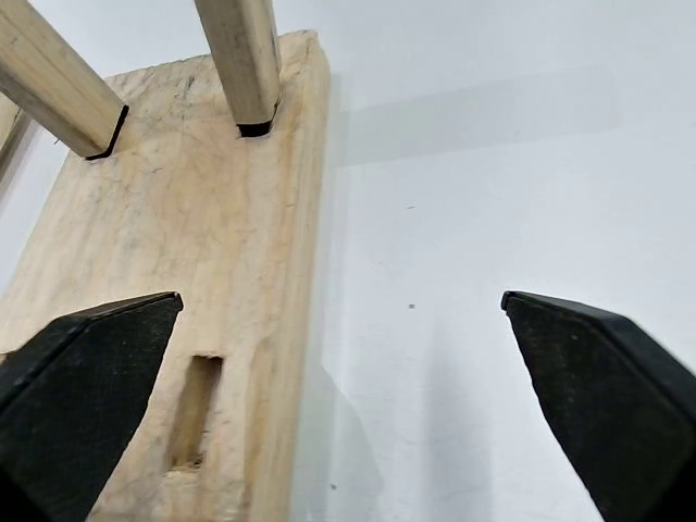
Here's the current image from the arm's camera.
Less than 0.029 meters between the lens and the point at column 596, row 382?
No.
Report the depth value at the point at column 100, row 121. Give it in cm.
17.4 centimeters.
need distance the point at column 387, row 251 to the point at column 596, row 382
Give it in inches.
3.7 inches.
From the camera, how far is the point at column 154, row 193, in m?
0.155 meters.
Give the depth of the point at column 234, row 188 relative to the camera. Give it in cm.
14.6 centimeters.
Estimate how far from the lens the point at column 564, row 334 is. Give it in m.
0.070 meters.
